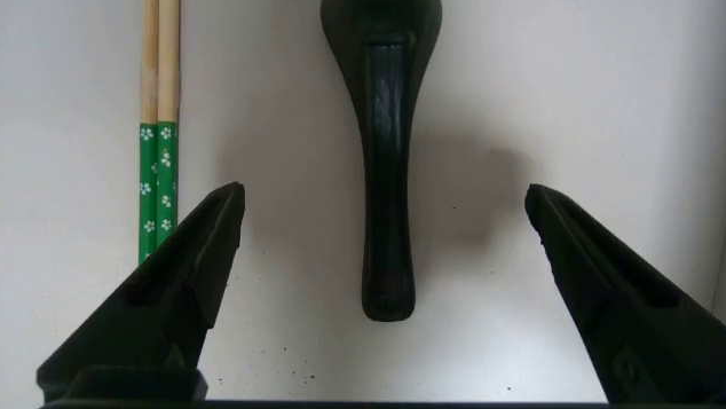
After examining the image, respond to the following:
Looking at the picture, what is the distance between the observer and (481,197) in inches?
6.30

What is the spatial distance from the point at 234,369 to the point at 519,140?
16.3 centimetres

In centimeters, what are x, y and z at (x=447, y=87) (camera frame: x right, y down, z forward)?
(3.5, -4.8, 15.5)

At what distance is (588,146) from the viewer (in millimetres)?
156

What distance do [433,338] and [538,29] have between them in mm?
138

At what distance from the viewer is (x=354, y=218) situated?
0.163 m

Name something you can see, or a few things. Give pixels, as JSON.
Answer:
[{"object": "spoon", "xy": [385, 147]}]

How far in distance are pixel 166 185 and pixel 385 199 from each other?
9.6 cm

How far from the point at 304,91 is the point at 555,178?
11.3cm

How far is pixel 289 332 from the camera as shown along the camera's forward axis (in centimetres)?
16.8

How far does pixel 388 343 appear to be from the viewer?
16.7 cm

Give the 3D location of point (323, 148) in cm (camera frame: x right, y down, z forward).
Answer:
(-1.7, -2.4, 16.1)

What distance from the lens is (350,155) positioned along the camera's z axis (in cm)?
16.1

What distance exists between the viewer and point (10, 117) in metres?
0.160

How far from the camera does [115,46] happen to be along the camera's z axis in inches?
6.20
